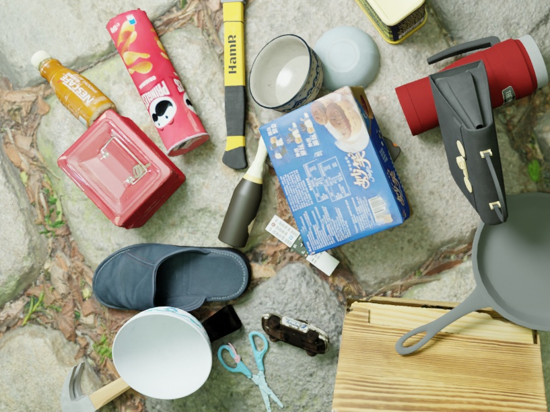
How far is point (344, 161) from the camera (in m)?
0.86
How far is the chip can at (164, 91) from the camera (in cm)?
97.8
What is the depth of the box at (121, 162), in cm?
98.1
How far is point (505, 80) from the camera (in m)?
0.84
